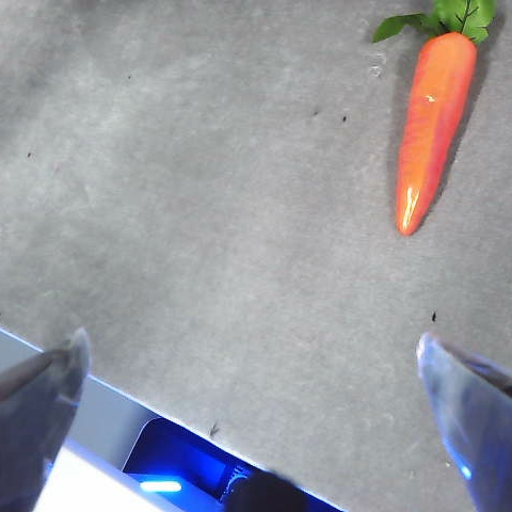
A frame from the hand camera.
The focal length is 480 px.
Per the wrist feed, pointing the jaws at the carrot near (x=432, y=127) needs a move up.
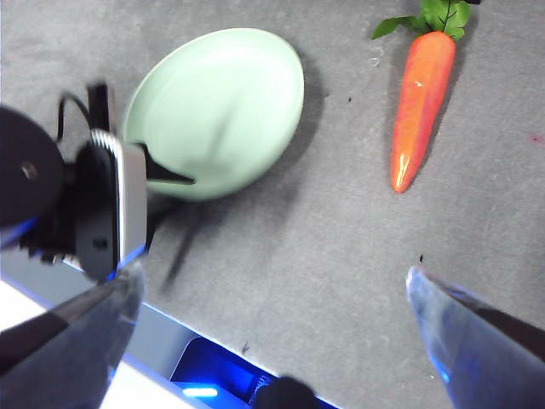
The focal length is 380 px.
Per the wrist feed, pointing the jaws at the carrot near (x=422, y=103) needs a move up.
